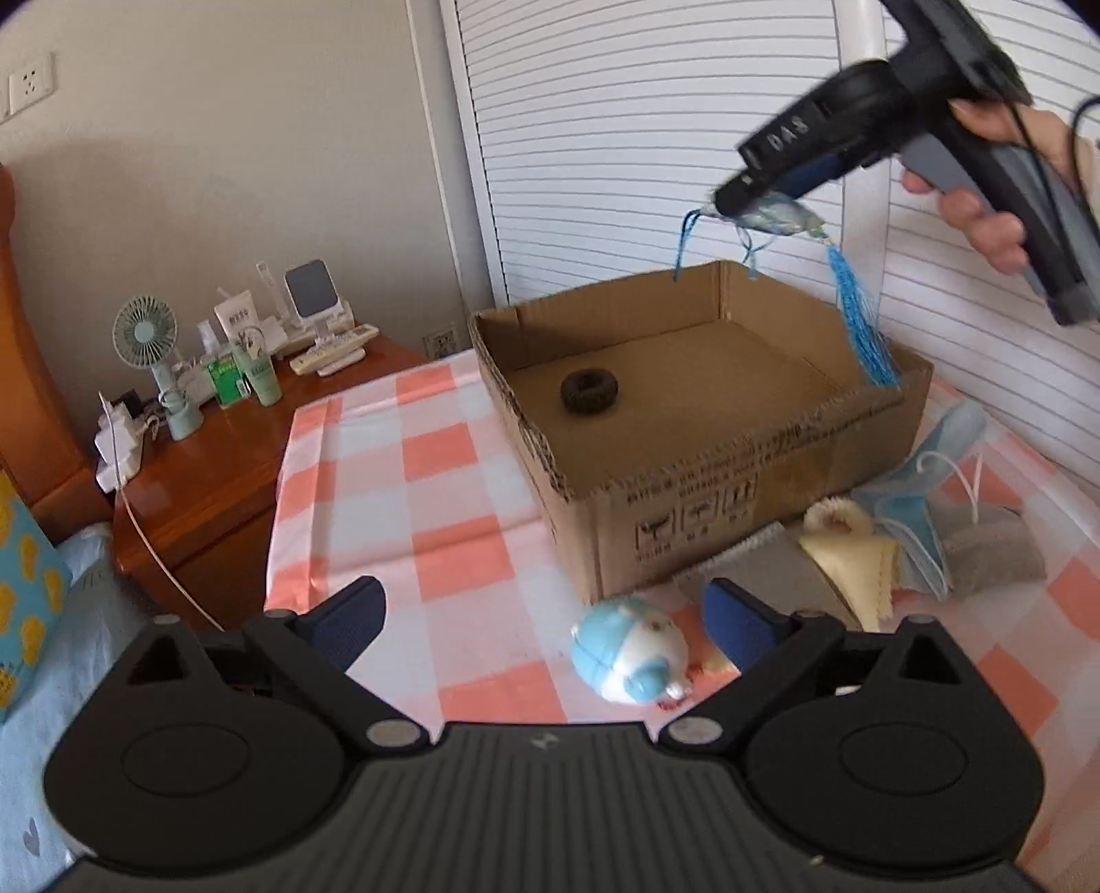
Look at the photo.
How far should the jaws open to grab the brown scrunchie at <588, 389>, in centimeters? 4 centimeters
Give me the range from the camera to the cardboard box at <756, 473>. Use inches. 9 inches
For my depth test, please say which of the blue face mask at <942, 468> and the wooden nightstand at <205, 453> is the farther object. the wooden nightstand
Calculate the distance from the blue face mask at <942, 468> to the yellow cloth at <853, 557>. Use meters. 0.07 meters
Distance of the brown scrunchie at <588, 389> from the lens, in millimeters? 383 millimeters
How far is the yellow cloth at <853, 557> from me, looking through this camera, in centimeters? 20 centimeters
